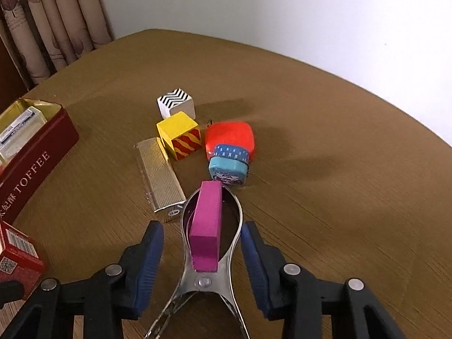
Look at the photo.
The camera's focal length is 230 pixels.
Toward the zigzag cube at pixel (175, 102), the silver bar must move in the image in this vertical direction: up.
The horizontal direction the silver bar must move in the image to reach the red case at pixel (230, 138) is right.
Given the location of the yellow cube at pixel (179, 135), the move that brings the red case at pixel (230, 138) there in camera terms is 46 millimetres left, 3 millimetres up and 2 millimetres forward.
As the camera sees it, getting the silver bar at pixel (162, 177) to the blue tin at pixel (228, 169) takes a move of 54 millimetres right, 6 millimetres up and 17 millimetres back.
